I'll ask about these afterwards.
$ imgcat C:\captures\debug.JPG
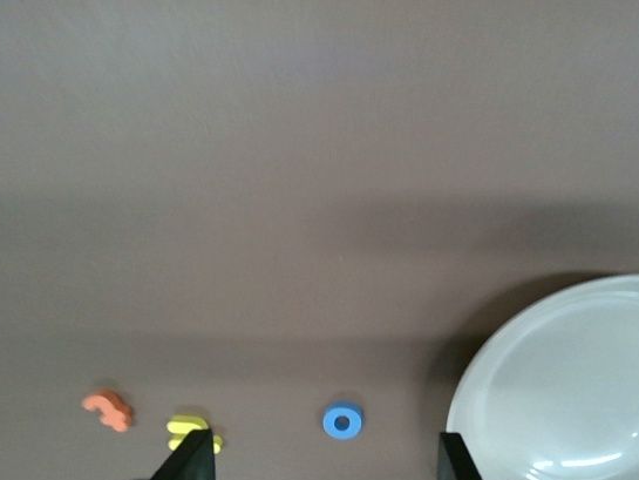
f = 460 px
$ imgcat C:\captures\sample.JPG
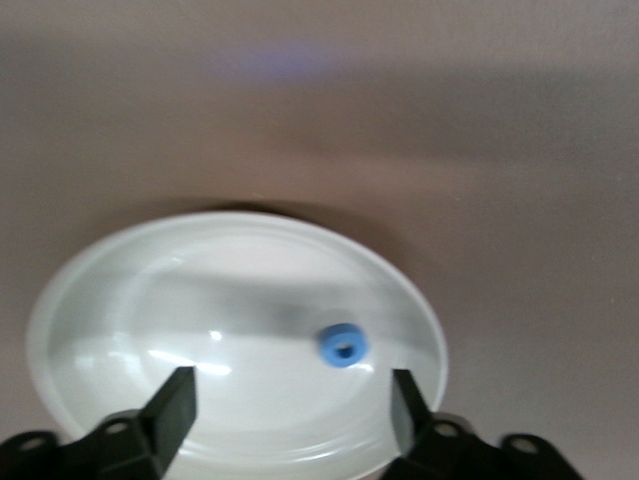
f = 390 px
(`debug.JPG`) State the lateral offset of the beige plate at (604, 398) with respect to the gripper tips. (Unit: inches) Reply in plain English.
My estimate is 7 in to the right.
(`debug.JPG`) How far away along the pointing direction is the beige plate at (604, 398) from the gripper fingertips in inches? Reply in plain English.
Close to 5 in.
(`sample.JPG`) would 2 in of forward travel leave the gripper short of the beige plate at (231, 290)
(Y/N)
N
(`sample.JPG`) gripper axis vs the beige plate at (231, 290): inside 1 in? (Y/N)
N
